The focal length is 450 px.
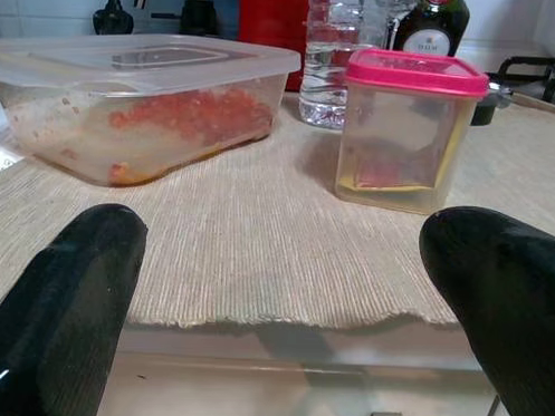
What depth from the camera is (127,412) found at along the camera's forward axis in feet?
0.677

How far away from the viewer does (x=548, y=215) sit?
23.8cm

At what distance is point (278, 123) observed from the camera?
13.90 inches

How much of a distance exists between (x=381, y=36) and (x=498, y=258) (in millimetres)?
300

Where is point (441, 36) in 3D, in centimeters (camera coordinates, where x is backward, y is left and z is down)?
(-56.5, -20.1, -21.2)

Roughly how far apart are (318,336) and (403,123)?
0.105m

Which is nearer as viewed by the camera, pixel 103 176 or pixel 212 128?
pixel 103 176

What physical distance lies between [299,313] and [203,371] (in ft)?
0.225

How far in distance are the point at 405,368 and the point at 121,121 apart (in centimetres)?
16.5

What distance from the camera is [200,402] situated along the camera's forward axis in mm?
208

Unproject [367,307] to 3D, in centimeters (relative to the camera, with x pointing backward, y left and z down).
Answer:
(-16.1, -3.1, 3.4)

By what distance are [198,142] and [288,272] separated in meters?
0.106

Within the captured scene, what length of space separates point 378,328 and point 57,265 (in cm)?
11.6

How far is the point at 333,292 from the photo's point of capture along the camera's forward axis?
166 millimetres

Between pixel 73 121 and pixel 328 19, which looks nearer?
pixel 73 121

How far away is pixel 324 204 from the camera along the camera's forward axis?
22.7cm

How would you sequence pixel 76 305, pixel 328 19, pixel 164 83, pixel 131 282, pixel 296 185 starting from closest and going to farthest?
pixel 76 305 < pixel 131 282 < pixel 164 83 < pixel 296 185 < pixel 328 19

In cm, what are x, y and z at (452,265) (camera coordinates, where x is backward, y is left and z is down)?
(-9.5, -3.5, 1.2)

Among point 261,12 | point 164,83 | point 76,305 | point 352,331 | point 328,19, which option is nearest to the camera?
point 76,305

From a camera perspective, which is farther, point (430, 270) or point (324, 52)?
point (324, 52)

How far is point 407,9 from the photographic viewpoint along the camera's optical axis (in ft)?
1.792

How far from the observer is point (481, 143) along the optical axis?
13.87 inches

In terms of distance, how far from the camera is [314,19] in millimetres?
340
